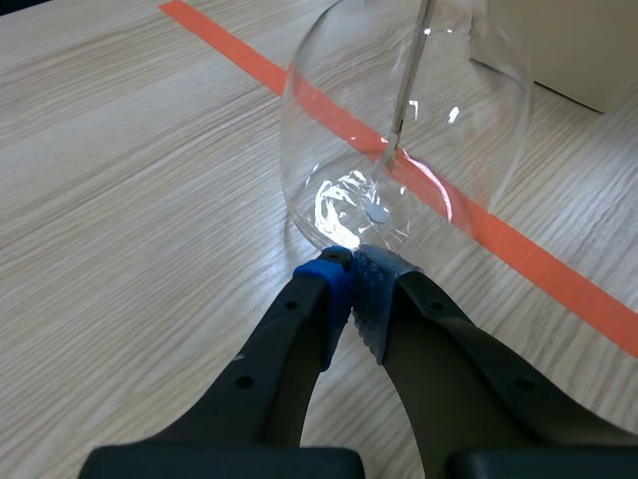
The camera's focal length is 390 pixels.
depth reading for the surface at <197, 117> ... 229mm.
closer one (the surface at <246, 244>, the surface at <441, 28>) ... The surface at <246, 244>.
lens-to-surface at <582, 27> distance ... 219mm.
